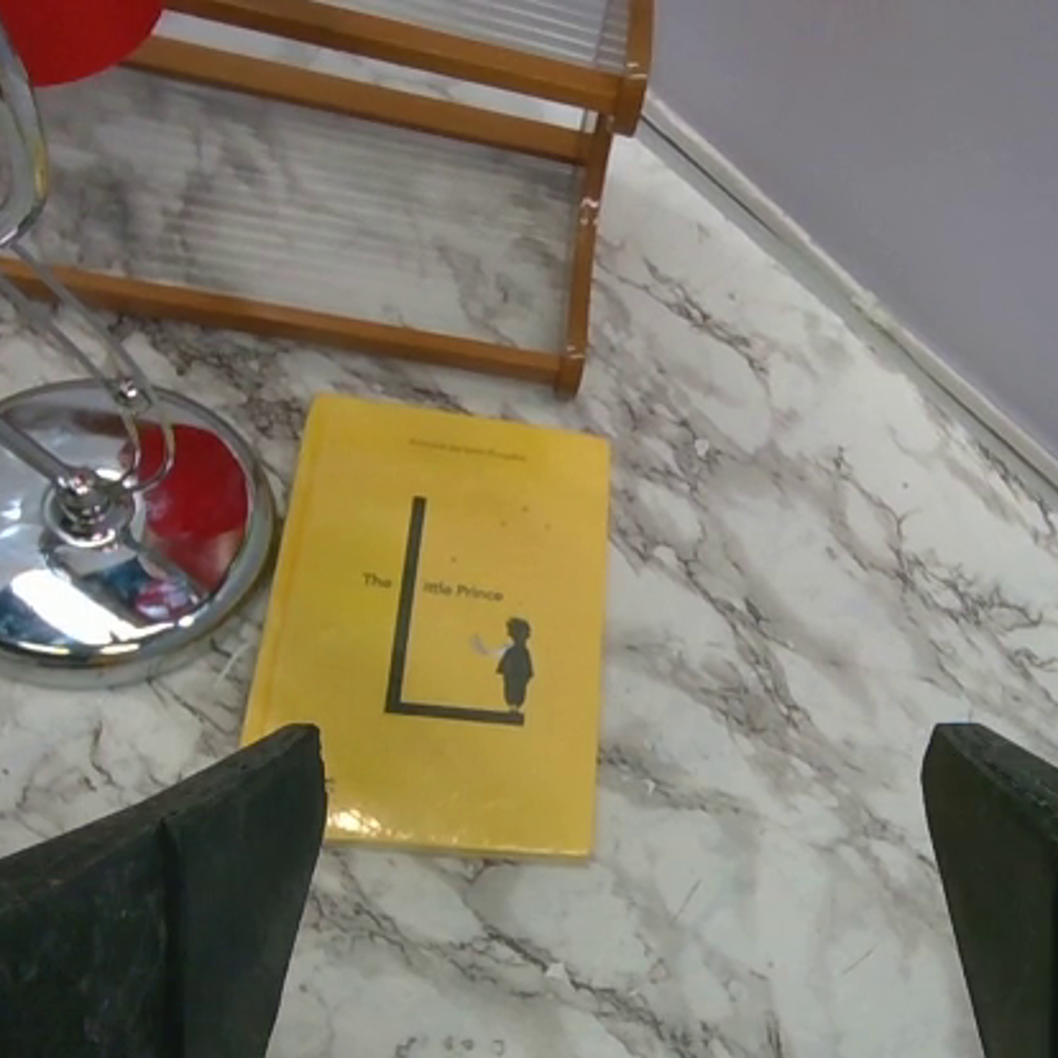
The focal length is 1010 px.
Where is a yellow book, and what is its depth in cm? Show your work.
Location: (438, 601)
Edge pixels: (268, 611), (602, 645)
Apparent size = √((602 − 268)² + (645 − 611)²) = 336 px
True size ≈ 14.7 cm
Distance from the camera = focal length × true size ÷ apparent size = 1010 × 14.7 ÷ 336 = 44.2 cm
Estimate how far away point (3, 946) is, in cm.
7.5
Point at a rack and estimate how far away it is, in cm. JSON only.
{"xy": [402, 218], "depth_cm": 56.4}
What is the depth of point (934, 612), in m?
0.54
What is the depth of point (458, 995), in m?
0.40
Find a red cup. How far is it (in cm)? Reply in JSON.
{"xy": [62, 52], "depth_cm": 32.3}
